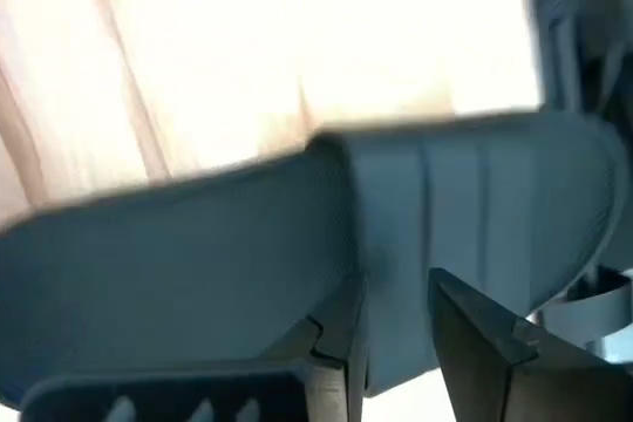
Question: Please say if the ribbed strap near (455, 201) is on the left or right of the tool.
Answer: Right

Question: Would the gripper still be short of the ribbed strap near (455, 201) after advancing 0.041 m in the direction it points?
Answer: Yes

